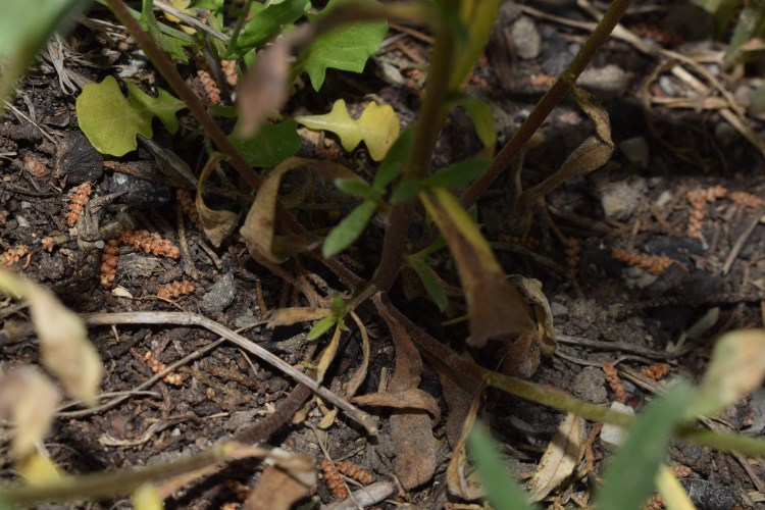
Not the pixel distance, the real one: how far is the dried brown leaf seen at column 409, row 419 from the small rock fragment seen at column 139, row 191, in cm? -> roughly 9 cm
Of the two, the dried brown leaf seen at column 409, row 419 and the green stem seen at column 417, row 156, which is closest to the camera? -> Closer: the green stem
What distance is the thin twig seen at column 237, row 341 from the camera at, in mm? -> 290 mm or so.
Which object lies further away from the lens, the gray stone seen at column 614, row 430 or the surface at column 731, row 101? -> The surface at column 731, row 101 is deeper.
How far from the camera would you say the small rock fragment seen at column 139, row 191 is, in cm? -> Approximately 30 cm.
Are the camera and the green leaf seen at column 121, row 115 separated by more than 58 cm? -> No.
